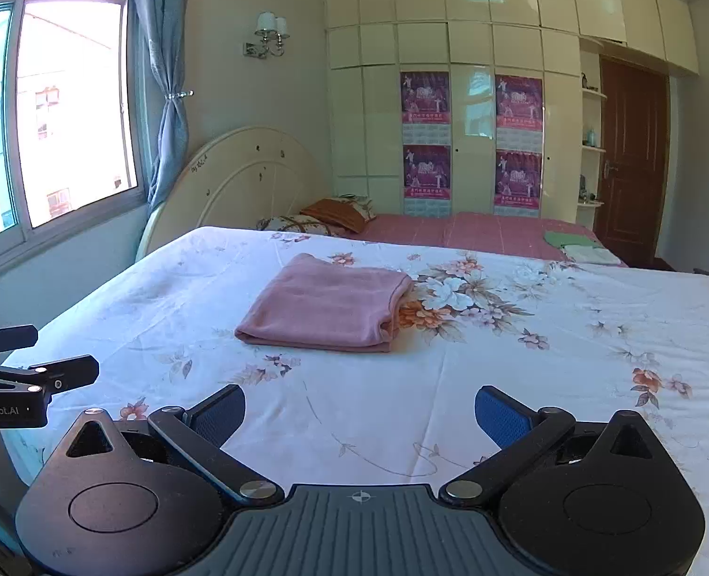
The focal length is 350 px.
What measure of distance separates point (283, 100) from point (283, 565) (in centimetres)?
223.0

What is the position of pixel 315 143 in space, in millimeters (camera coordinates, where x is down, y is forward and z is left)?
(-1040, 2362, 283)

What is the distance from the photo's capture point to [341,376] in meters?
0.440

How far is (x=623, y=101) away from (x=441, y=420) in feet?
10.955

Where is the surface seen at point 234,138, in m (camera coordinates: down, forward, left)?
(-0.698, 1.462, 0.558)

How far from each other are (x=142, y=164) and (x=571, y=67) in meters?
2.755

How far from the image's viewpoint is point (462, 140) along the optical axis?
2371mm

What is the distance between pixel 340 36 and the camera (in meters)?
2.204

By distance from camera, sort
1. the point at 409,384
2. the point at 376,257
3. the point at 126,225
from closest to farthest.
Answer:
1. the point at 409,384
2. the point at 376,257
3. the point at 126,225

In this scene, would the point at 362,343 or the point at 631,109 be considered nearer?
the point at 362,343

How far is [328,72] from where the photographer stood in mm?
2364

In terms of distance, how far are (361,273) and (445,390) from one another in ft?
0.962

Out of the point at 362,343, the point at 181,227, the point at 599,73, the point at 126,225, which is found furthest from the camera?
the point at 599,73

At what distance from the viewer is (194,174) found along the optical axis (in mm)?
1257

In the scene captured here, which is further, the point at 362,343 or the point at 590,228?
the point at 590,228

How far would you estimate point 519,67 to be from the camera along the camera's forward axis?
6.484 feet

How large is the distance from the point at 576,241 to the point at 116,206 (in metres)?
2.031

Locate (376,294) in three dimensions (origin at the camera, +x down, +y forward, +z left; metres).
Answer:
(0.011, 0.588, -0.037)

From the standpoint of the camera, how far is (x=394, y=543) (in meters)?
0.045

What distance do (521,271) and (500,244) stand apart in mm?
988

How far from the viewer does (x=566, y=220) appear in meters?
2.363

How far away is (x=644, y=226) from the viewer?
7.983ft

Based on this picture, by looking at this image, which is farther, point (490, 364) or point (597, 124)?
point (597, 124)
